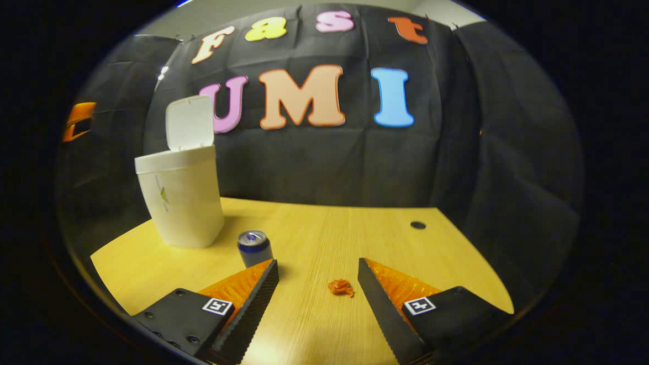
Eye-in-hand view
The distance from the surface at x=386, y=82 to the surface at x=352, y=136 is 33.5 centimetres.
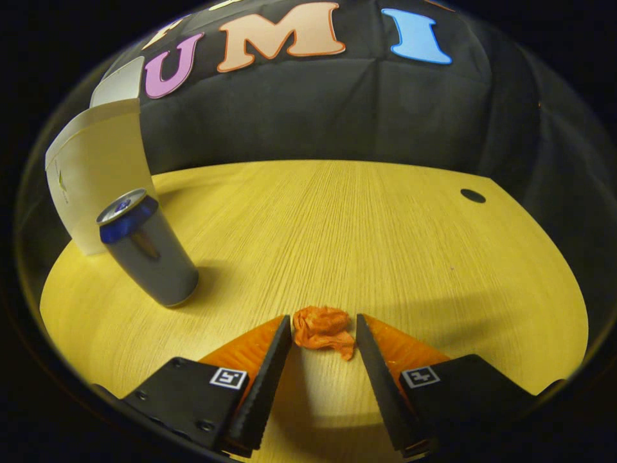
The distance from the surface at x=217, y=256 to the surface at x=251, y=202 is 14.4 centimetres.
